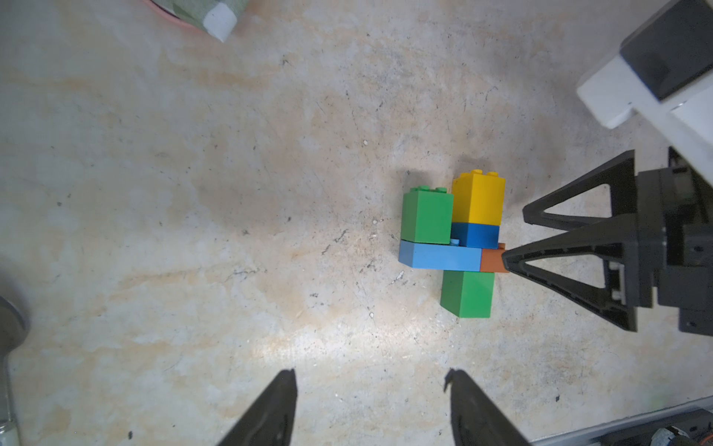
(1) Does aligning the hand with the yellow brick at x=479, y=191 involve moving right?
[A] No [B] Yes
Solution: [B]
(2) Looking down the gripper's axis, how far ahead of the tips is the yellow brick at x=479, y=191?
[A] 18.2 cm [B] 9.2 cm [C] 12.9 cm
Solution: [C]
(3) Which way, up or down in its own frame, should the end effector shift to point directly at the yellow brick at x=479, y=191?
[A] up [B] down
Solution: [A]
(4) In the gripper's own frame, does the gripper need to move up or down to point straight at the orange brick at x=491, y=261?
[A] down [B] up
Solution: [A]
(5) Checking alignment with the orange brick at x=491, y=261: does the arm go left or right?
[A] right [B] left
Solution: [A]
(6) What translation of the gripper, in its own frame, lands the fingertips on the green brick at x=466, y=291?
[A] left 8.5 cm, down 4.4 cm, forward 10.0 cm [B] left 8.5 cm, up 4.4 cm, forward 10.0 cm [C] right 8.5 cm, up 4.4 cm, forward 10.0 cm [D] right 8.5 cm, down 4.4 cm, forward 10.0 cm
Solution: [D]
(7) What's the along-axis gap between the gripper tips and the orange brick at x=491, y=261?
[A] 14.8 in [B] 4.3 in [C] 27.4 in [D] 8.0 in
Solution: [B]
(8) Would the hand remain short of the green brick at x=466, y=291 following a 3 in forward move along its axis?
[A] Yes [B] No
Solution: [A]
